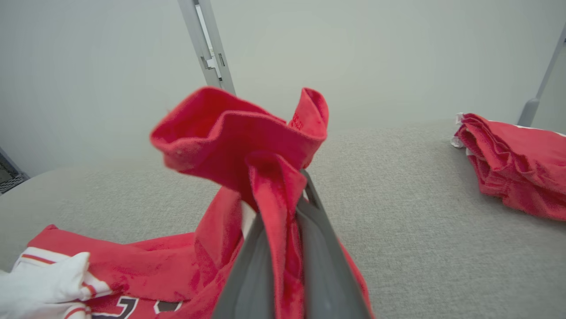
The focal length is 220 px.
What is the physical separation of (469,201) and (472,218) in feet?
0.080

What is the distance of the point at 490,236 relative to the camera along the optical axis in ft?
0.613

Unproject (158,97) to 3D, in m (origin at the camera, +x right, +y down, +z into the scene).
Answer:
(-0.403, -0.202, 0.712)

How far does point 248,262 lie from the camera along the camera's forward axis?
2.40 inches

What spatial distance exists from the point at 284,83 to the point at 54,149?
0.960m

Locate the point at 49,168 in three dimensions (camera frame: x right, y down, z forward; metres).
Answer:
(-0.996, 0.040, 0.895)

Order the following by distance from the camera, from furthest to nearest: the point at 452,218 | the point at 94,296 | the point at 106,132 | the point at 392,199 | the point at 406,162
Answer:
the point at 106,132 > the point at 406,162 > the point at 392,199 > the point at 452,218 > the point at 94,296

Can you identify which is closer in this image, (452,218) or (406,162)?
(452,218)

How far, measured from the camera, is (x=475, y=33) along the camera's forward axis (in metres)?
0.557

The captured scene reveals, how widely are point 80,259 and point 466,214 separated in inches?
14.49

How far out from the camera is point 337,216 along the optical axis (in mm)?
230

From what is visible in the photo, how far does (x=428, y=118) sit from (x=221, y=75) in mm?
668

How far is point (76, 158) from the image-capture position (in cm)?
86.2

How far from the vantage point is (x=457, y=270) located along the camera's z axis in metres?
0.169

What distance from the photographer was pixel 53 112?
755mm

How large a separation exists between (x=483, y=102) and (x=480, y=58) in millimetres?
140

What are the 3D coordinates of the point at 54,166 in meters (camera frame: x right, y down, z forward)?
(-0.968, 0.035, 0.893)

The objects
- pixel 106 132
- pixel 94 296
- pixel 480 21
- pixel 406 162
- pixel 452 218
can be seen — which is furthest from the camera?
pixel 106 132

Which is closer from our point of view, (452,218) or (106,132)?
(452,218)

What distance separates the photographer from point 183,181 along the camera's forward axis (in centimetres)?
33.5

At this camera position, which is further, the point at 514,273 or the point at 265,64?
the point at 265,64

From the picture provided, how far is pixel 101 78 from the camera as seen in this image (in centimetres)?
68.4

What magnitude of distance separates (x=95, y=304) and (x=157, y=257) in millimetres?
63
